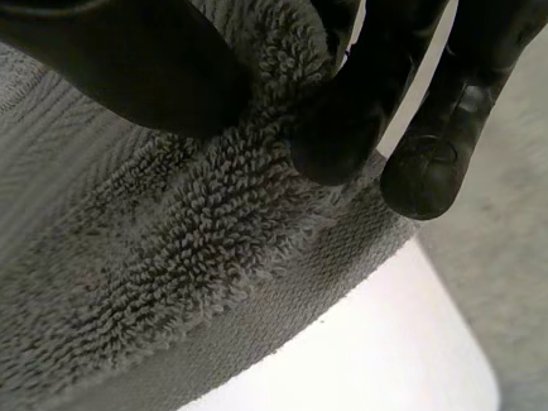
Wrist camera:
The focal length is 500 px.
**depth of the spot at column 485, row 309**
Approx. 70.1 centimeters.

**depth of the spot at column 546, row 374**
Approx. 67.9 centimeters.

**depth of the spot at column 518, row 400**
Approx. 70.5 centimeters.

